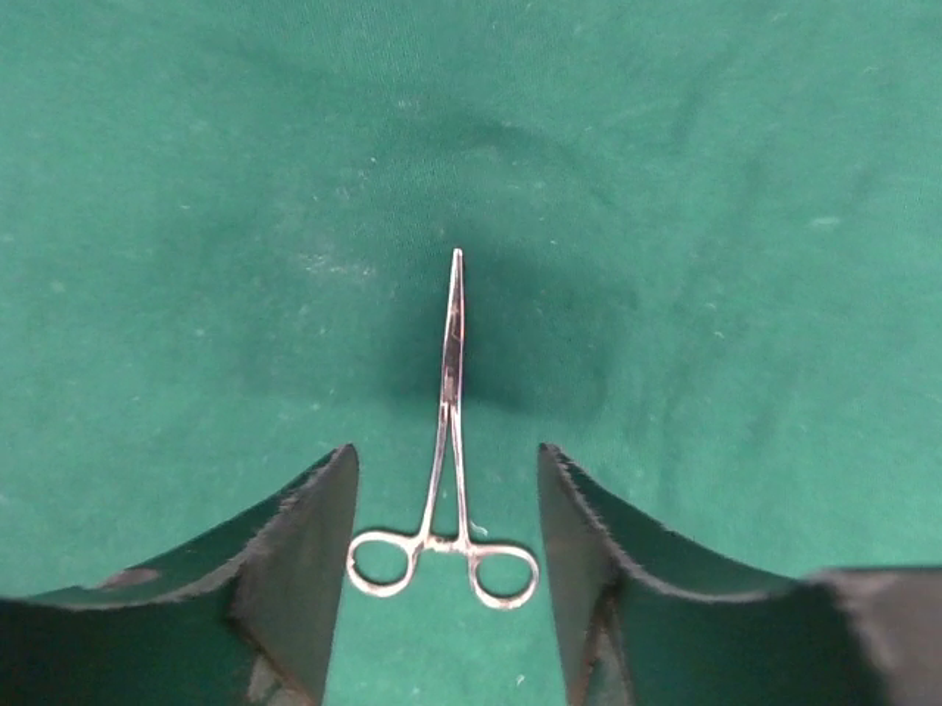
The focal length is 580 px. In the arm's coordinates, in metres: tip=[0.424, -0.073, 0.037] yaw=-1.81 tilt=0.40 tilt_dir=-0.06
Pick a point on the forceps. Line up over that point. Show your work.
Forceps: pixel (451, 389)
Where the gripper would land: (457, 411)
Gap right in the picture ≈ -0.002 m
Gap up in the picture ≈ 0.008 m
Picture right, in the arm's axes = (cos(yaw), sin(yaw)) = (cos(-1.81), sin(-1.81)) = (-0.237, -0.972)
Picture up, in the arm's axes = (-sin(yaw), cos(yaw)) = (0.972, -0.237)
Move = gap right × picture right + gap up × picture up = -0.002 × (-0.237, -0.972) + 0.008 × (0.972, -0.237) = (0.008, 0.000) m
Target = tip + move = (0.424, -0.073) + (0.008, 0.000) = (0.432, -0.073) m
Distance to move = √(0.008² + 0.000²) = 0.008 m
Lined up before the move (within 0.02 m)? 0.008 < 0.02, so yes
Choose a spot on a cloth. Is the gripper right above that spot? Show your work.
Cloth: pixel (707, 221)
Where the gripper would land: (457, 411)
Gap right in the picture ≈ 0.061 m
Gap up in the picture ≈ 0.056 m
Picture right, in the arm's axes = (cos(yaw), sin(yaw)) = (cos(-1.81), sin(-1.81)) = (-0.237, -0.972)
Picture up, in the arm's axes = (-sin(yaw), cos(yaw)) = (0.972, -0.237)
Move = gap right × picture right + gap up × picture up = 0.061 × (-0.237, -0.972) + 0.056 × (0.972, -0.237) = (0.040, -0.073) m
Target = tip + move = (0.424, -0.073) + (0.040, -0.073) = (0.464, -0.146) m
Distance to move = √(0.040² + (-0.073)²) = 0.083 m
Lined up (within 0.02 m)? 0.083 ≥ 0.02, so no
